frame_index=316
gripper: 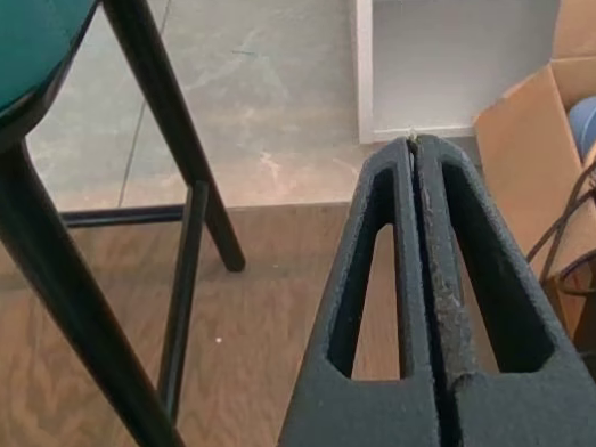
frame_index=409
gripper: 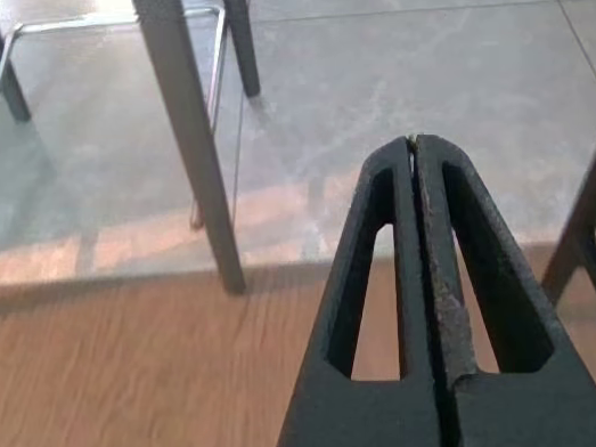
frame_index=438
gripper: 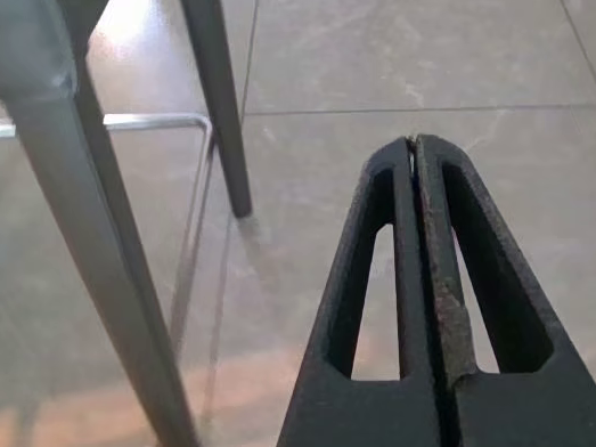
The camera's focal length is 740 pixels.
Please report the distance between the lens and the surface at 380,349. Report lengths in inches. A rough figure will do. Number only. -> 36
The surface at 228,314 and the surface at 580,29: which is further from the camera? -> surface at 580,29
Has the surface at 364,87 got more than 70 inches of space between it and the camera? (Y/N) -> N
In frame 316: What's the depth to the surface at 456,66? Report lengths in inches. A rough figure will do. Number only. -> 42
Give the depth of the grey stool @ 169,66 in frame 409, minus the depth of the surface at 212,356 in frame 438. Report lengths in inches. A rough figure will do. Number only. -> -7
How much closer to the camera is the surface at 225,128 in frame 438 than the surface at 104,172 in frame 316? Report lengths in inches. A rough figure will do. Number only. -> 9
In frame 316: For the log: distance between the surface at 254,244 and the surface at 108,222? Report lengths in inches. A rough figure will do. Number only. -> 8
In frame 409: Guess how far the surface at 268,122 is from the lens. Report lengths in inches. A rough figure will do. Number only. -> 48
